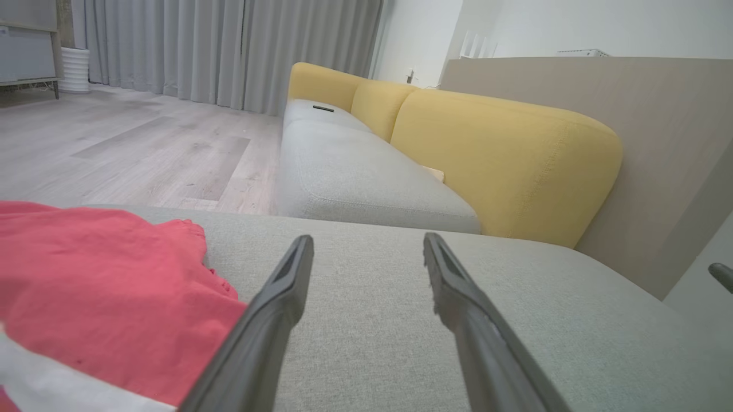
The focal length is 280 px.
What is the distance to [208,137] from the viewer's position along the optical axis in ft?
6.63

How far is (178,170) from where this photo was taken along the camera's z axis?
139.4cm

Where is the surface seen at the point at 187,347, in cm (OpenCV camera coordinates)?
(-11.5, 8.3, 17.6)

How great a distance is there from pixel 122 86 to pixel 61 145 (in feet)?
7.19

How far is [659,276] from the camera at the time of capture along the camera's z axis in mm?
765

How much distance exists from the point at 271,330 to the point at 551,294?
1.515 ft

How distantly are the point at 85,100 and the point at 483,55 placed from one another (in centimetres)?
307.6

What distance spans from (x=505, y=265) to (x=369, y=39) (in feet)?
12.09

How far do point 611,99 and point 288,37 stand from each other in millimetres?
3303

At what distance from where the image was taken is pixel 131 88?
116.00 inches

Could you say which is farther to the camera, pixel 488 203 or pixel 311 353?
pixel 488 203

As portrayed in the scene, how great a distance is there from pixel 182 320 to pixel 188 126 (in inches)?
98.73

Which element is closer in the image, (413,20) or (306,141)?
(306,141)

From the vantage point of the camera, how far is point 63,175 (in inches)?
42.64

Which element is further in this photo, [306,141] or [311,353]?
[306,141]

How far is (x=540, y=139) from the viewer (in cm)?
74.8

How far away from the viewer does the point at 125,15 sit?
8.688ft

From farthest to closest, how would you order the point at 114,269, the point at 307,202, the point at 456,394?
the point at 307,202, the point at 456,394, the point at 114,269

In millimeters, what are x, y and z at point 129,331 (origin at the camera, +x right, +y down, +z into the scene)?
(-142, 68, 162)

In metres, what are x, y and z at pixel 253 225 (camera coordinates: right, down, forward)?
(-0.167, 0.009, 0.412)

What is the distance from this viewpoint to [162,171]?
1.33 m

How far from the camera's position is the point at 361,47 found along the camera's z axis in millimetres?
3383

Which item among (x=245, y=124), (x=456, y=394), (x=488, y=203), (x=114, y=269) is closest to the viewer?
(x=114, y=269)
